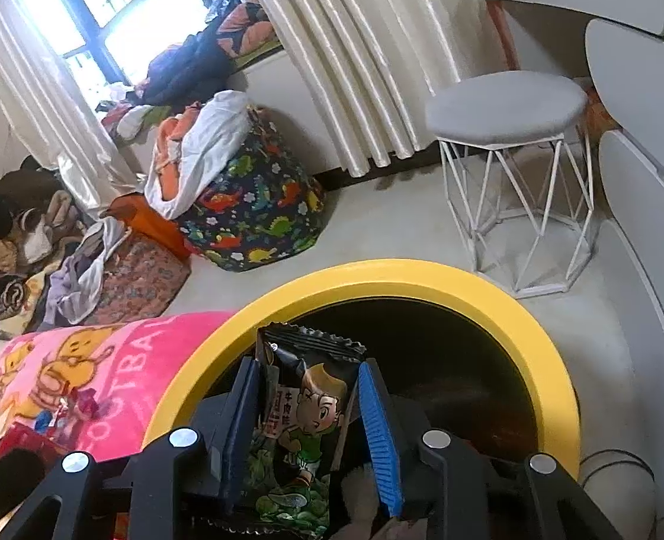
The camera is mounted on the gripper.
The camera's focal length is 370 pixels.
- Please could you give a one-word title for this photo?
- Grasping
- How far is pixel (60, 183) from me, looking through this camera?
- Its depth is about 150.2cm.
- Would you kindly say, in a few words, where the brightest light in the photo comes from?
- The window at the upper left
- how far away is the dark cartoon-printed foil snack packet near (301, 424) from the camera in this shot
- About 10.8cm from the camera.
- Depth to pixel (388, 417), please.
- Approximately 8.8cm.
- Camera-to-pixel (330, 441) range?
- Roughly 10.6cm.
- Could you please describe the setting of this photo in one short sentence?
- It is an indoor room with a pale floor, curtains by a window and piles of clothes and fabric.
